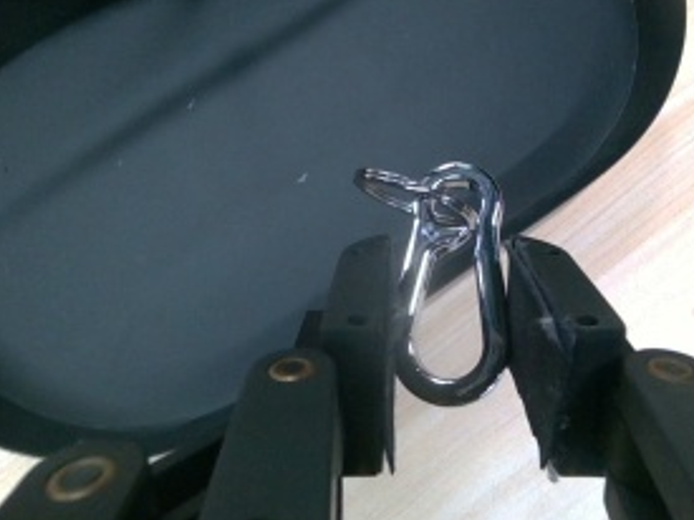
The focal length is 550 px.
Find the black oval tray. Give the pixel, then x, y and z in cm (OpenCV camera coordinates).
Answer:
(119, 198), at (-8.0, -2.2, 20.3)

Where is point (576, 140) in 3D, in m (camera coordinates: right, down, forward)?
(0.094, -0.049, 0.214)

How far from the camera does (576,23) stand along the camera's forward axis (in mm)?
215

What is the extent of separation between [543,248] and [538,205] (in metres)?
0.118

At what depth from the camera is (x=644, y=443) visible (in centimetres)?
6.3

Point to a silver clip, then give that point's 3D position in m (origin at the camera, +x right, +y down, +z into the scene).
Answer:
[445,286], at (0.038, 0.010, 0.210)

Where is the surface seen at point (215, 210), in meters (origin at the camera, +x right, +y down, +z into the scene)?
(-0.047, -0.018, 0.205)

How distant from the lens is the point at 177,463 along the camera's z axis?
69 millimetres

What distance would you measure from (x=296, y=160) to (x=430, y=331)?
0.271 feet

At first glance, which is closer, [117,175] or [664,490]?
[664,490]

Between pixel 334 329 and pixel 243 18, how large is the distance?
0.167 m

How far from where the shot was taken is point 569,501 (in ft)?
0.700

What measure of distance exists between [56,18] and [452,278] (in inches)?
6.73

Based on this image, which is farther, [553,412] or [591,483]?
[591,483]

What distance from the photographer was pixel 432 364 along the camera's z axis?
210mm

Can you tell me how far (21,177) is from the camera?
0.659 feet

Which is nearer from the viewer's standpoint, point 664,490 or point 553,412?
point 664,490

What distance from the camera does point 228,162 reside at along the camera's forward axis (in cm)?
20.5

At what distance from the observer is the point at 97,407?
202 millimetres
